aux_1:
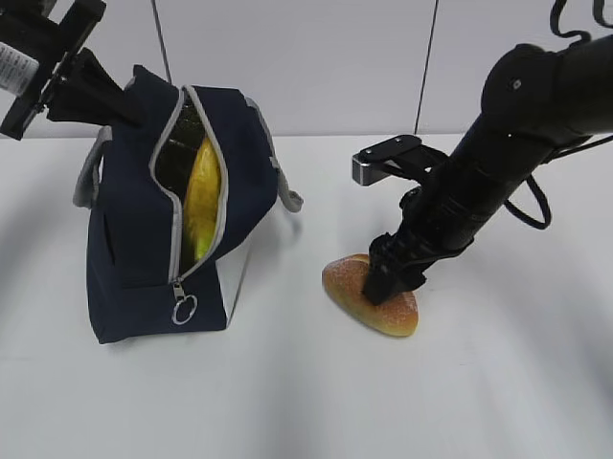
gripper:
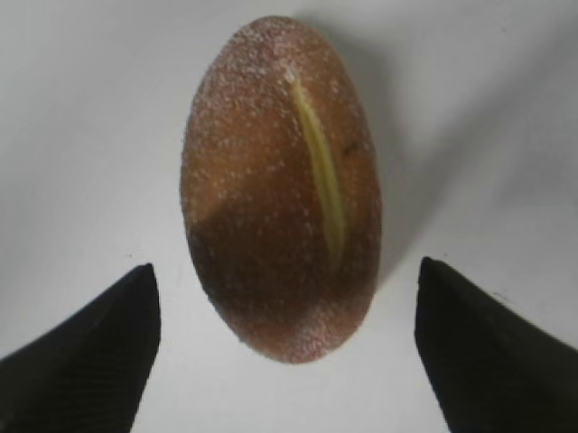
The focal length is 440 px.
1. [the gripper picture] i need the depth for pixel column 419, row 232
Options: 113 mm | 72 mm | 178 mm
178 mm
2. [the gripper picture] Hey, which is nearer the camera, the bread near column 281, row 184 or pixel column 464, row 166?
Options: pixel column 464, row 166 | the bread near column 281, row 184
the bread near column 281, row 184
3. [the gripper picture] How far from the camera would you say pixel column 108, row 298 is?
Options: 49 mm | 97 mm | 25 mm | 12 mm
97 mm
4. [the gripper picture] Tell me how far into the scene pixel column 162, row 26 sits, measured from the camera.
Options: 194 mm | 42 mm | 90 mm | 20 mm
194 mm
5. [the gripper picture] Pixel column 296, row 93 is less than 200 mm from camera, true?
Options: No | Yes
Yes
